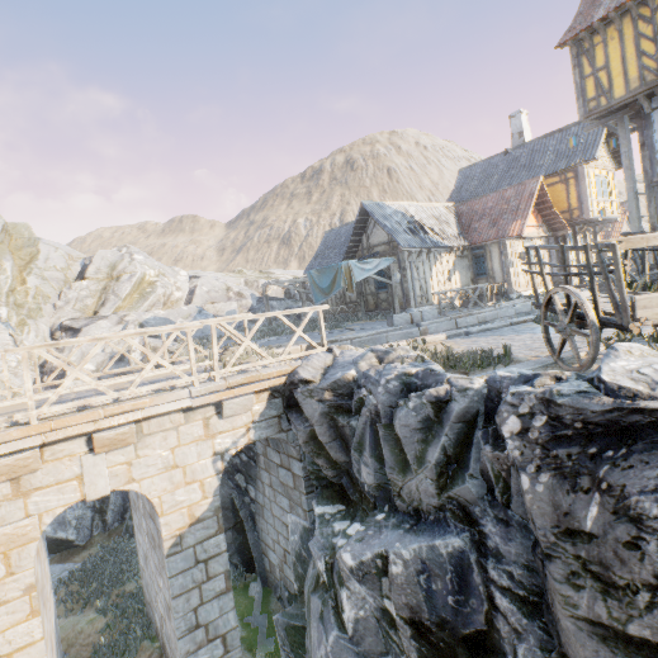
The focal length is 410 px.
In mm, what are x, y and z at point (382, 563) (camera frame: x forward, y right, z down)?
(5679, 703, 3135)

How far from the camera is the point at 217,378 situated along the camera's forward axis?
25.5ft

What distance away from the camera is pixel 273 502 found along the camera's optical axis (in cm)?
1066

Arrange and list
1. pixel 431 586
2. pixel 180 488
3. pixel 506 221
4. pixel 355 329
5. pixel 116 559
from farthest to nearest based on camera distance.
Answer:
1. pixel 506 221
2. pixel 355 329
3. pixel 116 559
4. pixel 180 488
5. pixel 431 586

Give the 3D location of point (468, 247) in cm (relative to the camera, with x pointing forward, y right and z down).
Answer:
(2328, 793, -470)

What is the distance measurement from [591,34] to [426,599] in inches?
752

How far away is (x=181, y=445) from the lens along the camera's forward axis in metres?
7.61

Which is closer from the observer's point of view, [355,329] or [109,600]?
[109,600]

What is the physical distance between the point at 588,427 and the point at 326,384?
14.3 ft

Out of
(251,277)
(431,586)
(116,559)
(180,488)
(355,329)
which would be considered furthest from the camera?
(251,277)

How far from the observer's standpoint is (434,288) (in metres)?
21.8

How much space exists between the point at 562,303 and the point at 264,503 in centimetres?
882

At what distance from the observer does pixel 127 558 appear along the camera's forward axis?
13900mm

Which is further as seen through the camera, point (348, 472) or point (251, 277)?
point (251, 277)

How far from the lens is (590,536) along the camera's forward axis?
3.84 metres

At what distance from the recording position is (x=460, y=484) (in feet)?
17.1

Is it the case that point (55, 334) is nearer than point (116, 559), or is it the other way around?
point (116, 559)

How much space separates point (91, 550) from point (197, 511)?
1116 cm

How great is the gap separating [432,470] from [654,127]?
15931mm

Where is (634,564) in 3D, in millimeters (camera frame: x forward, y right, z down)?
(3533, 2487, 1912)

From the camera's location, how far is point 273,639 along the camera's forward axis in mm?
9884

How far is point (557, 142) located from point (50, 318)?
32.5m

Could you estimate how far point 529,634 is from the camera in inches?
176
